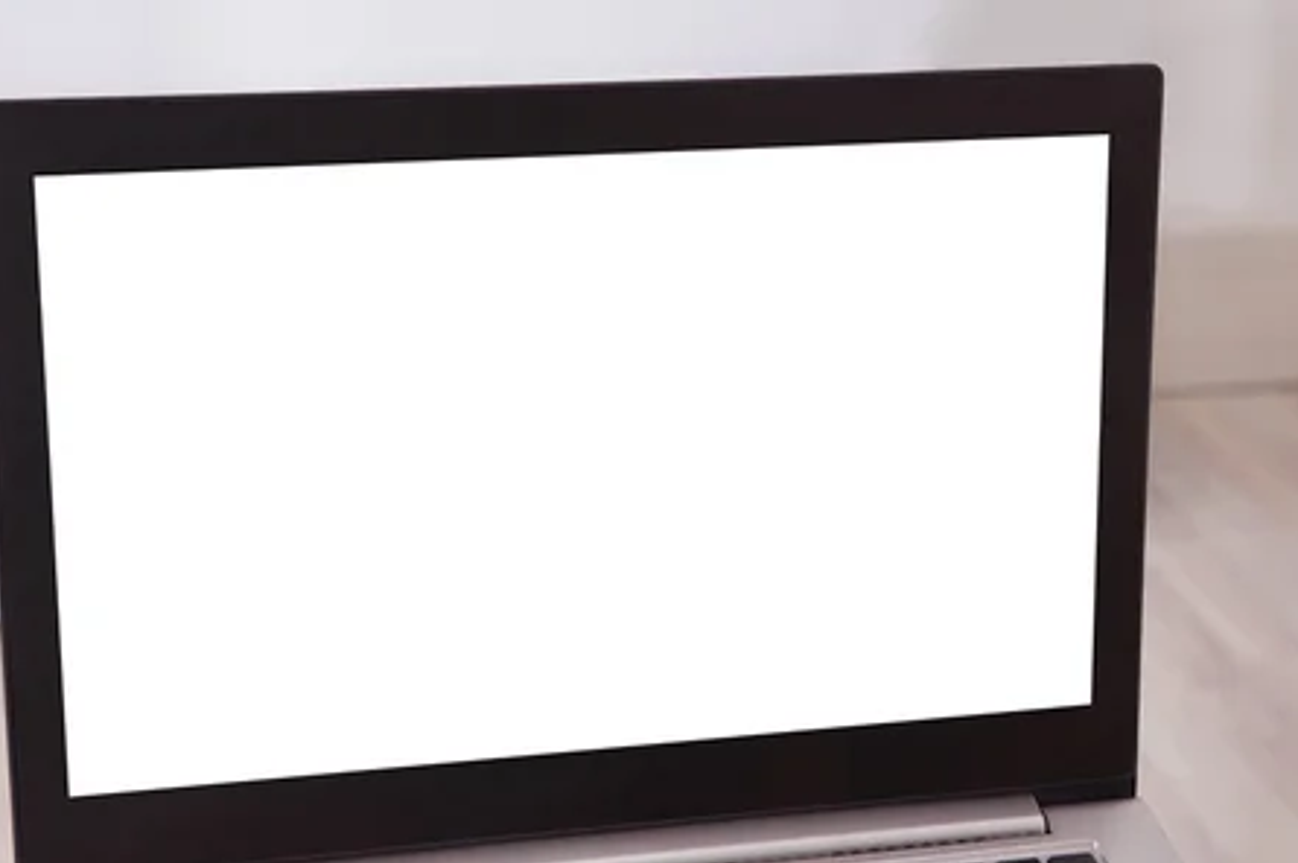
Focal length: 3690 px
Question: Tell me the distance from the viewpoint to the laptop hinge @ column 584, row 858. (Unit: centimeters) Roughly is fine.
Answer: 102

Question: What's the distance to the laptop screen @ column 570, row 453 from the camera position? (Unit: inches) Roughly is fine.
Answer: 40

